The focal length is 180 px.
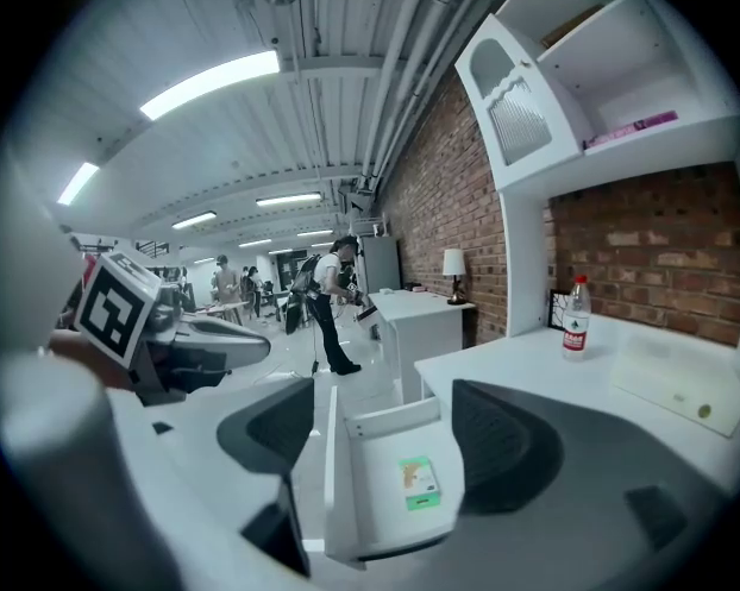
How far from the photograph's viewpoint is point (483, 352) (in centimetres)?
47.8

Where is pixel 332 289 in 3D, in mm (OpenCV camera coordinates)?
(-320, -50, 1519)

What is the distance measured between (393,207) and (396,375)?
7.767 ft

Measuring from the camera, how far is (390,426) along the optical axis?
0.466 metres

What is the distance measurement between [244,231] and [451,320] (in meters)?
5.165

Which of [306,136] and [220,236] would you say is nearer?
[306,136]

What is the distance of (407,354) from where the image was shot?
1094 mm

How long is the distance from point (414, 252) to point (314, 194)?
226.0 cm

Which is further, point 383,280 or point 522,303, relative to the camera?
point 383,280

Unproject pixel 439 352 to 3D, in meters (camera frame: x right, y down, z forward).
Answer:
(0.462, 0.384, 1.122)

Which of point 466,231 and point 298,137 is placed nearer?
point 466,231

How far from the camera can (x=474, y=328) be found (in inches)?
45.37

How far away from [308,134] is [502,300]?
2.827 meters

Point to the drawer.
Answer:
(330, 465)

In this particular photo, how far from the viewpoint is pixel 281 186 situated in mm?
2746

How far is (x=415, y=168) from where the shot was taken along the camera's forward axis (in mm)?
1636

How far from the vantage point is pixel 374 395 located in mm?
1457

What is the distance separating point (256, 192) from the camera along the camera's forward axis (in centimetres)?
274.2
